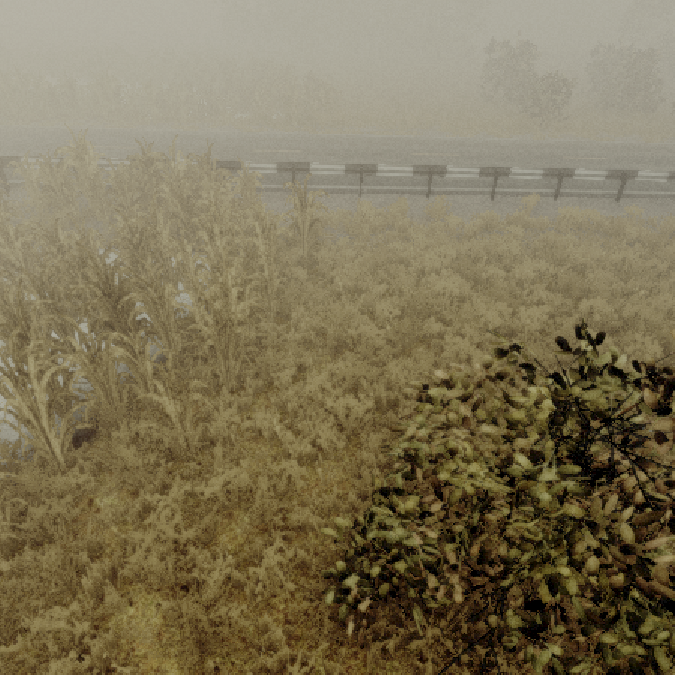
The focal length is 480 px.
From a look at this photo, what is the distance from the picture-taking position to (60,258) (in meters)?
8.72

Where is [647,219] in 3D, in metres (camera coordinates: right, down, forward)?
(9.02, -3.41, 13.64)

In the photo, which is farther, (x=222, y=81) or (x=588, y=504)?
(x=222, y=81)

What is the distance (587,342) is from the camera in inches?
130

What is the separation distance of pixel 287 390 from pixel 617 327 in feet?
20.4

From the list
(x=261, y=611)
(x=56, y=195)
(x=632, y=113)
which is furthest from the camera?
(x=632, y=113)

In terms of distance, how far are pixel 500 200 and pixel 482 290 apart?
232 inches

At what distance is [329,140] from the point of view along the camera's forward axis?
1950cm

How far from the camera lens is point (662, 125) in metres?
25.1

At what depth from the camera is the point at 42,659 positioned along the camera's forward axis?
433cm

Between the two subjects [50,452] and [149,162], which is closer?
[50,452]

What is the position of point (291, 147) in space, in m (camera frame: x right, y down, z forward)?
(-1.67, -7.07, 18.17)

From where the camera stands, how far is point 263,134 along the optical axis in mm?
20239

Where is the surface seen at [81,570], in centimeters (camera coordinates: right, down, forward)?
(-262, 241, 502)

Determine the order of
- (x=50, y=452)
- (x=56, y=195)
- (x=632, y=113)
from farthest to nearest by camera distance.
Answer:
(x=632, y=113) → (x=56, y=195) → (x=50, y=452)

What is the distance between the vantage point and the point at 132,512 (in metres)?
5.40

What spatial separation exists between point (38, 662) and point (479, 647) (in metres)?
3.81

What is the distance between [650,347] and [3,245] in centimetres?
1182

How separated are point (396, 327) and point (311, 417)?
251 centimetres

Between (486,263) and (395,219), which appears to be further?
(395,219)

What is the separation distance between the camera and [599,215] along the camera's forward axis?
12598 mm

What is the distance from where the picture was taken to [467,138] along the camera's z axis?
20.8m

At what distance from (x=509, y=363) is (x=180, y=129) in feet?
67.2
